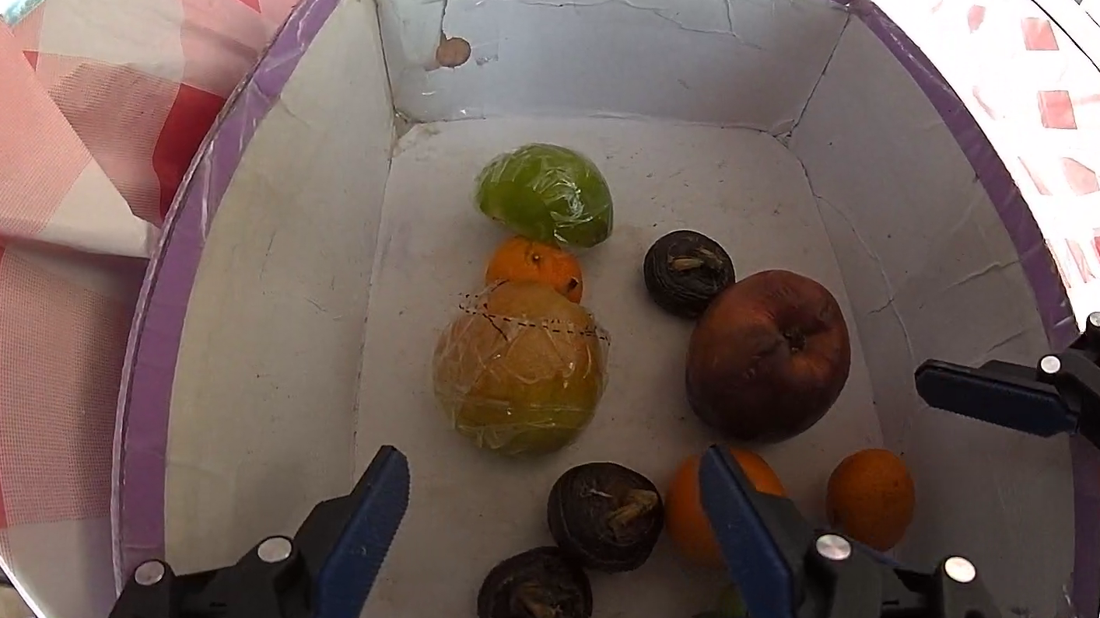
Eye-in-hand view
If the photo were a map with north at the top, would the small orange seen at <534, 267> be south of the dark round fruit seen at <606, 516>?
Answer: no
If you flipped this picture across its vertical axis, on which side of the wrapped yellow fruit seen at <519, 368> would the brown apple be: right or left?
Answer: left
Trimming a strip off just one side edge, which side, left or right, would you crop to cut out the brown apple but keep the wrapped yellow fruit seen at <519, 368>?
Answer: right
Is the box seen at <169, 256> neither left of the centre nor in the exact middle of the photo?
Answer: no
